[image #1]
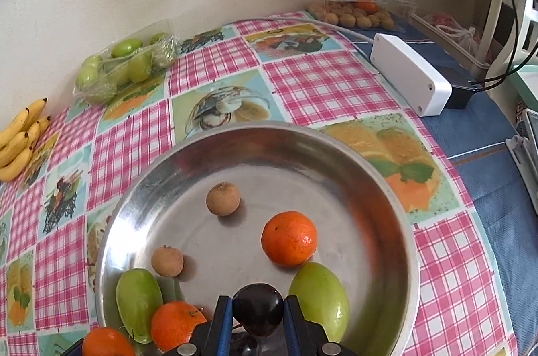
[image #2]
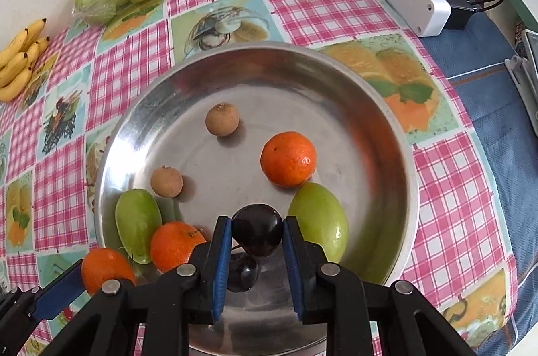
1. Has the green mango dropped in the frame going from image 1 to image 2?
No
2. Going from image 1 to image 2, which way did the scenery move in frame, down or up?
Up
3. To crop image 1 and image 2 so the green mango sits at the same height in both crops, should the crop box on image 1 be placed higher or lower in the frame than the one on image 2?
Lower
